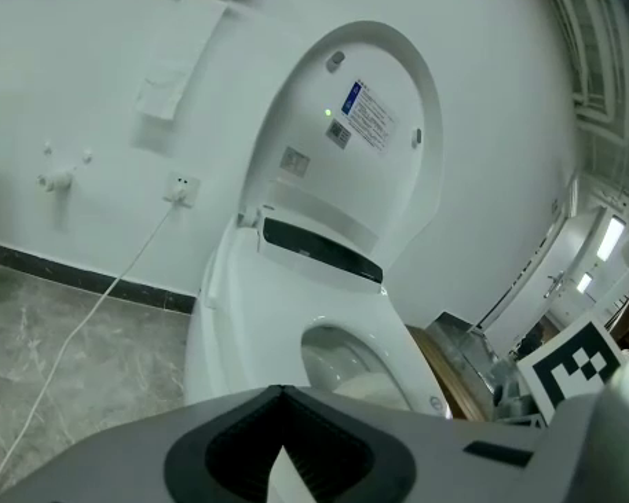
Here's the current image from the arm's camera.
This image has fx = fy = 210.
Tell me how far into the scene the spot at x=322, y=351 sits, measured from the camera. Approximately 449mm
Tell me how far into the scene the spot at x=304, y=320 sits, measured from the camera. Approximately 282mm
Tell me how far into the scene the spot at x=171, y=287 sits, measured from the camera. Approximately 598mm
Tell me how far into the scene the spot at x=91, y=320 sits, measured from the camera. Approximately 402mm
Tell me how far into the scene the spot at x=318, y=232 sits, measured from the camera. Approximately 375mm
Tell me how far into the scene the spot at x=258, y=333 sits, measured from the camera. Approximately 212mm
